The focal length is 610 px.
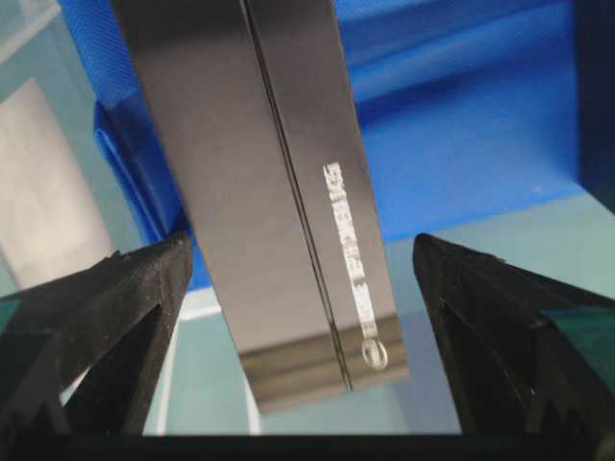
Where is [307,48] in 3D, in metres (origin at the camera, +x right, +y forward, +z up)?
(0.003, 0.153, 0.045)

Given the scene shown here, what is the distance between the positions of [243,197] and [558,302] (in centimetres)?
9.0

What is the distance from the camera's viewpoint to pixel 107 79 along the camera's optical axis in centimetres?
22.6

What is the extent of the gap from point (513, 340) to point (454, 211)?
0.190 meters

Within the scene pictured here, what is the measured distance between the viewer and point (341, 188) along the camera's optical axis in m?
0.171

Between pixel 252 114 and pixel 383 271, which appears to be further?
pixel 383 271

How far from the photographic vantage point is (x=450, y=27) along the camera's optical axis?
0.238 m

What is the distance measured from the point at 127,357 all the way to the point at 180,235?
1.45 inches

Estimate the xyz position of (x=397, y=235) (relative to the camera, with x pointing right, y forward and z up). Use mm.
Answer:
(47, 288, -5)

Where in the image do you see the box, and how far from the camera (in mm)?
(279,192), 169 mm

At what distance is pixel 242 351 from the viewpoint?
193 mm

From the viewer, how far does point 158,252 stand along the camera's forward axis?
0.144 meters

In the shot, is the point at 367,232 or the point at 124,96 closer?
the point at 367,232

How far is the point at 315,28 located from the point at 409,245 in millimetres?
159

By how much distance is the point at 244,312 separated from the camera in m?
0.186

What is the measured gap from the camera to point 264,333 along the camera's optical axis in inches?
7.51

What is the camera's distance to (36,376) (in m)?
0.089

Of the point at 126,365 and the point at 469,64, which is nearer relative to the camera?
the point at 126,365
